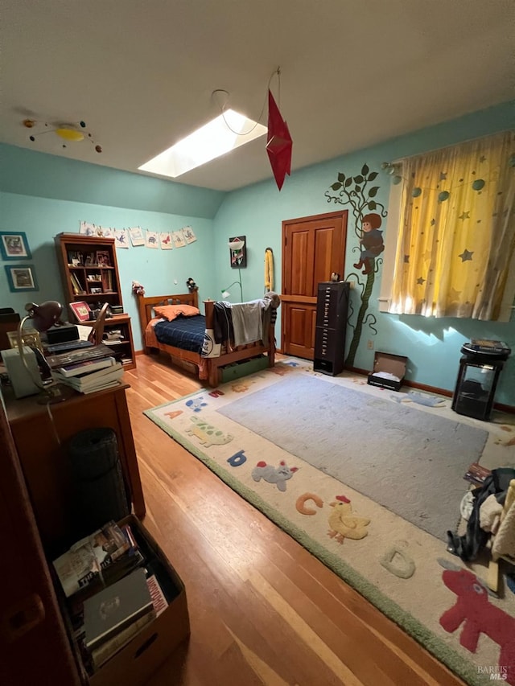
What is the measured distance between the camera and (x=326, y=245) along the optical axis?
11.8ft

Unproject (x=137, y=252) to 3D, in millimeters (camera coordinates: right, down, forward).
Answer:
(-1859, -1405, 4199)

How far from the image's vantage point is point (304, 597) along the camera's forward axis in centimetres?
117

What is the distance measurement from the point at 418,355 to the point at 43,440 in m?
3.32

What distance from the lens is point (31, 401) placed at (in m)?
1.21

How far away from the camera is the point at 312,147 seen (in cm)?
297

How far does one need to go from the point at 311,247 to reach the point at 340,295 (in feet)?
2.95

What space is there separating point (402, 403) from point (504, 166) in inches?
86.8

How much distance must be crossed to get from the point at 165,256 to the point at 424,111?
3.72 metres

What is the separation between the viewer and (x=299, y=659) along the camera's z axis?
988mm

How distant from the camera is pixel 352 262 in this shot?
134 inches

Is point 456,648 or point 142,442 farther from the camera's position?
point 142,442

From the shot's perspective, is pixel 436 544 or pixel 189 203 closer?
pixel 436 544

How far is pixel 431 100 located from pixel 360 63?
2.83 ft

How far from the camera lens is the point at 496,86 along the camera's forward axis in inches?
78.5

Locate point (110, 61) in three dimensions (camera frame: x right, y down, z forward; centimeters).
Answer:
(-89, -171, 165)

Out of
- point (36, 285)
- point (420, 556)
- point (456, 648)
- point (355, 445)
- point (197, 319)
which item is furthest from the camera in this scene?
point (197, 319)

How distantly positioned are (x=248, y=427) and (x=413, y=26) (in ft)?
9.05

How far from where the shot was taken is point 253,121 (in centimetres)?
253

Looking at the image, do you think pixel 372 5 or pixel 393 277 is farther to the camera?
pixel 393 277

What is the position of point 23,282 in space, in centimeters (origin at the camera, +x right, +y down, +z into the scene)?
(-281, -73, 327)

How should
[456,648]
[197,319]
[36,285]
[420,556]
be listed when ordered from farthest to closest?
1. [197,319]
2. [36,285]
3. [420,556]
4. [456,648]

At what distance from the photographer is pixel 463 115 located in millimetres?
2393
